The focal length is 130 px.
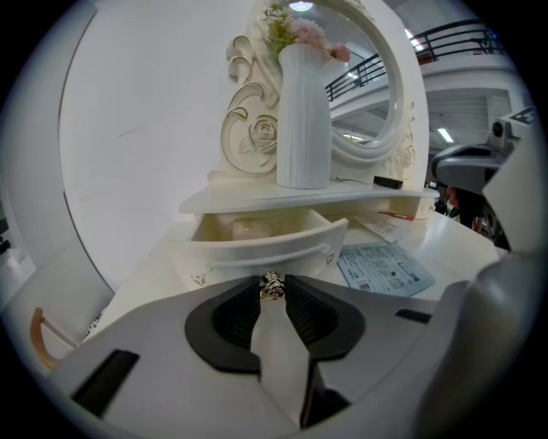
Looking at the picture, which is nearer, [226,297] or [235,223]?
[226,297]

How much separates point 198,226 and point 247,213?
58 millimetres

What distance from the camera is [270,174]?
257 millimetres

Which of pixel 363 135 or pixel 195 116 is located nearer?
pixel 195 116

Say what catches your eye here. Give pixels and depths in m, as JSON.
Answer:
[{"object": "raised shelf", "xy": [257, 199], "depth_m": 0.145}]

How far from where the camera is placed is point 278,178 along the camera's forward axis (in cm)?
20.5

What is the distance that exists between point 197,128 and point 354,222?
389mm

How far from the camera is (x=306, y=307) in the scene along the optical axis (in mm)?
75

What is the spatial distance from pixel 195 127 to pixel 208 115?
0.034 meters

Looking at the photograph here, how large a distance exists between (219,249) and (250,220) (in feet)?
0.218

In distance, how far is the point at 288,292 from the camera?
97 mm

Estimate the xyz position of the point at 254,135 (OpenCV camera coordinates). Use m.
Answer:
(-0.032, -0.146, 0.208)

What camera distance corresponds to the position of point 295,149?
0.166 m

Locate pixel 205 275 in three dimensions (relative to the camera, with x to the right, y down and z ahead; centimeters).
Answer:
(-6.0, 5.3, 10.2)

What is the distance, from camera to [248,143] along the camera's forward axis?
221 millimetres

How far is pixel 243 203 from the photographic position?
13.8cm

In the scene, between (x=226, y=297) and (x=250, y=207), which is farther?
(x=250, y=207)

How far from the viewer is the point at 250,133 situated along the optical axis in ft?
0.680
